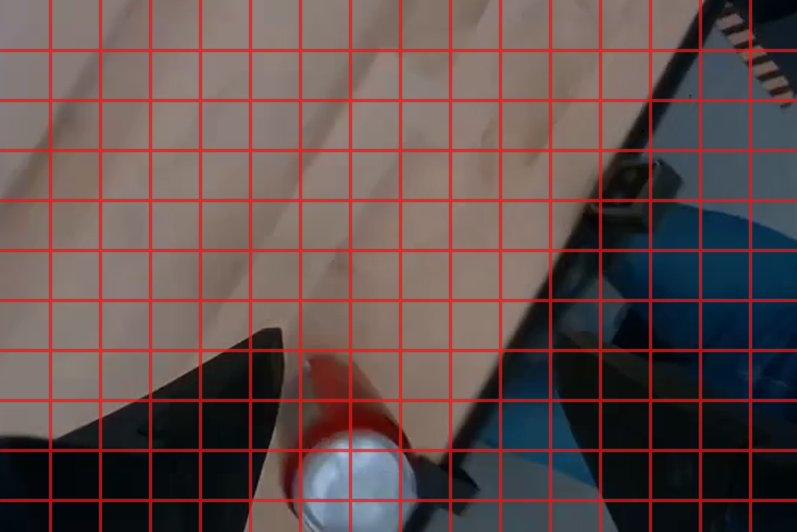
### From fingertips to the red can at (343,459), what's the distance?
13.2 centimetres

